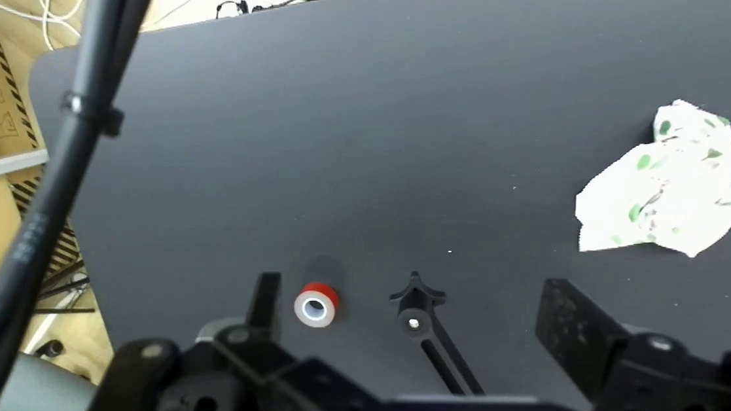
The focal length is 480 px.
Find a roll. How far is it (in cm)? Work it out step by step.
Pixel: (316, 302)
Endpoints: (306, 324), (326, 285)
Span in pixels = sqrt((326 - 306)^2 + (324 - 285)^2) = 44 px
Physical span ≈ 5.8 cm
Depth = focal length * physical span / span in pixels = 480 * 5.8 / 44 = 63.3 cm
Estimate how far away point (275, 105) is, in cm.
54.6
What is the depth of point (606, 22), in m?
0.443
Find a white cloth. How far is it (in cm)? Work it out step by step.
Pixel: (662, 198)
Endpoints: (655, 243), (663, 107)
Span in pixels = sqrt((663 - 655)^2 + (243 - 107)^2) = 136 px
Physical span ≈ 12.9 cm
Depth = focal length * physical span / span in pixels = 480 * 12.9 / 136 = 45.5 cm
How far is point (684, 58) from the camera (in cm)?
43.9
